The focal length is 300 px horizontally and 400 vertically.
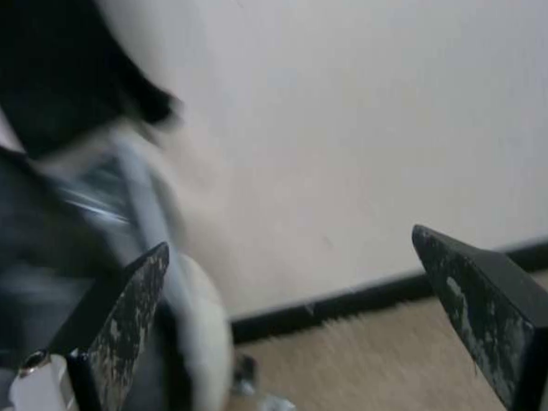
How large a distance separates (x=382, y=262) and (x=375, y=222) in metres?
0.077

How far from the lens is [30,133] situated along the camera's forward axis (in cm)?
39.4

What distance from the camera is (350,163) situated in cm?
44.7

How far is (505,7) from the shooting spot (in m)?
0.359

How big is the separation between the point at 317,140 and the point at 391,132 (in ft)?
0.339

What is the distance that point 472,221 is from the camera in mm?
513

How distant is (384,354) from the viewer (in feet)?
1.639

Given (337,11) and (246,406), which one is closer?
(337,11)

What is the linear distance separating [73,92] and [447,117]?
1.615 ft

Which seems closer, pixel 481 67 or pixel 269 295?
pixel 481 67

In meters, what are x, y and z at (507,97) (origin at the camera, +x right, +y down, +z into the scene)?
(0.312, -0.109, 0.412)

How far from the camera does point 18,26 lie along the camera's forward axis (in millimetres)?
332

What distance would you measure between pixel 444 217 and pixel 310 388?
1.015 ft

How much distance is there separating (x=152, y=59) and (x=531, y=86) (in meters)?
0.490

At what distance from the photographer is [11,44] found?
0.343 m

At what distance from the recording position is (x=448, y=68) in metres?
0.389

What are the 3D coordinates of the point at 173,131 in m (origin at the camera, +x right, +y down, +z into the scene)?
(-0.142, -0.078, 0.426)

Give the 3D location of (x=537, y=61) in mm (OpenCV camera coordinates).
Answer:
(333, -136, 391)

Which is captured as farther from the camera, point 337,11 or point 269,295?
point 269,295

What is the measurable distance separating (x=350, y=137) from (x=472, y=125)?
0.170 metres

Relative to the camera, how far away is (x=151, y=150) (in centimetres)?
43.6
